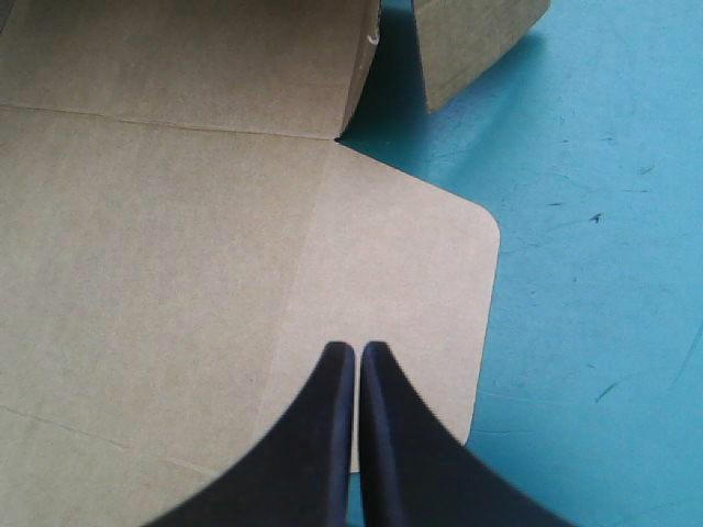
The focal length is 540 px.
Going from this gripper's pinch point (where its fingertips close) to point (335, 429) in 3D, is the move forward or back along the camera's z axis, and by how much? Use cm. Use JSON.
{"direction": "back", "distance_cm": 3.9}

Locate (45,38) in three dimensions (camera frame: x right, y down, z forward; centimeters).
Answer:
(-21.2, -13.9, 38.2)

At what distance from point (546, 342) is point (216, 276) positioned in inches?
6.59

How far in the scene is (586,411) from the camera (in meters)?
0.229

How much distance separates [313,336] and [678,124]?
202 millimetres

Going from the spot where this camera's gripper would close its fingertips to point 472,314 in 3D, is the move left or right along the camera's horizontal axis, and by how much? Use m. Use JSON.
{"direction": "right", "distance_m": 0.056}

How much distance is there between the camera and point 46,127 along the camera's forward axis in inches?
13.93

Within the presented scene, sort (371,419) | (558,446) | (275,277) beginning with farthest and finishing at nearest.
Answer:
(275,277) > (558,446) > (371,419)

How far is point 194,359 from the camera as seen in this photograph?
0.910 feet

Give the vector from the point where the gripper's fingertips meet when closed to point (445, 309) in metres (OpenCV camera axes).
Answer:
(0.044, 0.002, 0.134)

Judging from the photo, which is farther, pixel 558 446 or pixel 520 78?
pixel 520 78

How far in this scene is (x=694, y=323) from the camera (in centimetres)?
23.1

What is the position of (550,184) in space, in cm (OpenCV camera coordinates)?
(9.8, -2.6, 26.6)

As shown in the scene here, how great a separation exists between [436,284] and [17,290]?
241mm

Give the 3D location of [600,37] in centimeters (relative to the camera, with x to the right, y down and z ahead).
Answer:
(13.1, -10.5, 28.6)

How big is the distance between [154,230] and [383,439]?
258 millimetres

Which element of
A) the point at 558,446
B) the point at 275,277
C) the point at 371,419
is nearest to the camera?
the point at 371,419

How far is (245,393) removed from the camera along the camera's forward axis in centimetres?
26.6

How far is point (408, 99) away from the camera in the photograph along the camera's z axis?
0.984 feet

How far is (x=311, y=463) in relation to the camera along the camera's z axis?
0.073m

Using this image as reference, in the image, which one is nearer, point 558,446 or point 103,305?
point 558,446

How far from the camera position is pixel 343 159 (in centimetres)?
29.6

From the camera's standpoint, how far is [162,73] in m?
0.346

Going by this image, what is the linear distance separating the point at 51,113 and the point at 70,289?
0.126 m

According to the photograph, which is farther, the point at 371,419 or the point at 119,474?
the point at 119,474

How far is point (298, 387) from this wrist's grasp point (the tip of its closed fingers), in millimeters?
146

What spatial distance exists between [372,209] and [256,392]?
0.356 ft
